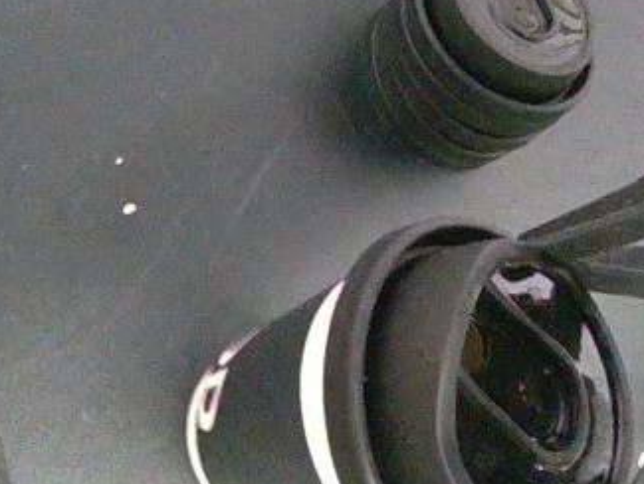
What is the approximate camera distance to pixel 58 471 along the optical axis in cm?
23.5

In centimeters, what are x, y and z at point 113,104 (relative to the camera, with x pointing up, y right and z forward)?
(4.9, -7.3, 27.4)

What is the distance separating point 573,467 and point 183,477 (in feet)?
0.428

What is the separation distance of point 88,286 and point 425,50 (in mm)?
156

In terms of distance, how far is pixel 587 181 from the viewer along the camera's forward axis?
409 millimetres

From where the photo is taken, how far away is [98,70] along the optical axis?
0.274 metres

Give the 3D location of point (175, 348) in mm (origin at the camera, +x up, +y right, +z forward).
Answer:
(-35, -49, 264)

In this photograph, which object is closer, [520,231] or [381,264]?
[381,264]

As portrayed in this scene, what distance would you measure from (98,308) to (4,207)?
43mm

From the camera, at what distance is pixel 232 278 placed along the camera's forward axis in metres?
0.282

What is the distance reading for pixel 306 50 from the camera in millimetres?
327

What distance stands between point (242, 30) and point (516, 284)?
17.6cm

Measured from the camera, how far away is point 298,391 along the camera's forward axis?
7.15 inches

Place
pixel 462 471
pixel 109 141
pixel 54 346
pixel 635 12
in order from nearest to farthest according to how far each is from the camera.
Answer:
pixel 462 471 → pixel 54 346 → pixel 109 141 → pixel 635 12

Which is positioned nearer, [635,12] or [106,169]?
[106,169]

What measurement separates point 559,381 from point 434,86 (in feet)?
0.519

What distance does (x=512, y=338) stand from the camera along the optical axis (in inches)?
7.19

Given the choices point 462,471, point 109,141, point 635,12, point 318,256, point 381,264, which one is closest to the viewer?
point 462,471

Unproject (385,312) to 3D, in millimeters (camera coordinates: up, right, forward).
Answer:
(-15, 14, 171)

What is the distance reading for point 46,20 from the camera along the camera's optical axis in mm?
268

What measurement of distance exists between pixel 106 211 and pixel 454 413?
0.152 metres

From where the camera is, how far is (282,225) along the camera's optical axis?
299 millimetres

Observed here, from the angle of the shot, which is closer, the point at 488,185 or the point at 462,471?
the point at 462,471
